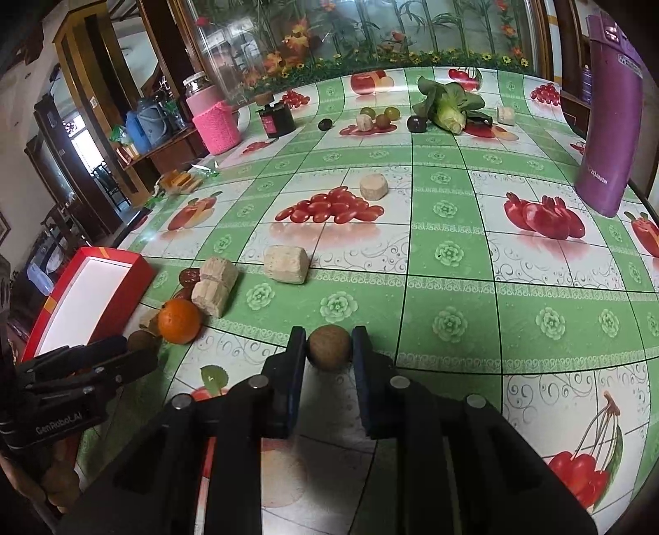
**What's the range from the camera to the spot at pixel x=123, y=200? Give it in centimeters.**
317.5

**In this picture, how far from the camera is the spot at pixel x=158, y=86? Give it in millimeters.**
1244

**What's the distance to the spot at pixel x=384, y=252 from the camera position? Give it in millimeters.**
169

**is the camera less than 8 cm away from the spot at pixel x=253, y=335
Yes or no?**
no

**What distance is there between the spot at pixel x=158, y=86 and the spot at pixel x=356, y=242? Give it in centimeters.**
223.1

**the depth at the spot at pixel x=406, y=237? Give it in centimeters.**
17.4

